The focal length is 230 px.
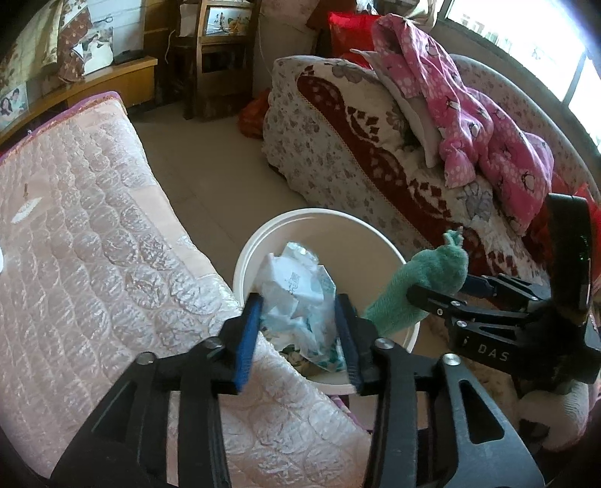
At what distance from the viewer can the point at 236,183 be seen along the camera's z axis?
0.90 metres

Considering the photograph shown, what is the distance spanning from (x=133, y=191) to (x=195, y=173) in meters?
0.77

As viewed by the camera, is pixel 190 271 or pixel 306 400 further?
pixel 190 271

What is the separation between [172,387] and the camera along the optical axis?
0.06 m

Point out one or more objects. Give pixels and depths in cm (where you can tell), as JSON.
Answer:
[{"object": "pink quilted bed", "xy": [94, 244]}, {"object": "white round bin", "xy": [322, 225], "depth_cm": 37.4}, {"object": "floral sofa", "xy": [357, 150], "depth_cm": 54.9}]

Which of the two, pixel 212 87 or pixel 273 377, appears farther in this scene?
pixel 212 87

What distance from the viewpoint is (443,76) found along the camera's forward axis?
1.244 ft

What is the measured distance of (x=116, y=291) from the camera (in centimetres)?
13.9

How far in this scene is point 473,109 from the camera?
1.372 feet

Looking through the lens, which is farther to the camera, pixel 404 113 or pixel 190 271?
pixel 404 113

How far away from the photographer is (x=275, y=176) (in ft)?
3.14

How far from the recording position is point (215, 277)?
17.8 centimetres

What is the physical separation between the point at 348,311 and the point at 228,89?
1.39 metres

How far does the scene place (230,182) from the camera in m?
0.89

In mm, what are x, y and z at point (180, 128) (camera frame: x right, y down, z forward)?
(-656, -657, 1056)

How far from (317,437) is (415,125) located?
63.1cm

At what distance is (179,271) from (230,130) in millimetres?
1175

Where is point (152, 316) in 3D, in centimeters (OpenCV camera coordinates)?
(-10.5, 5.2, 13.9)
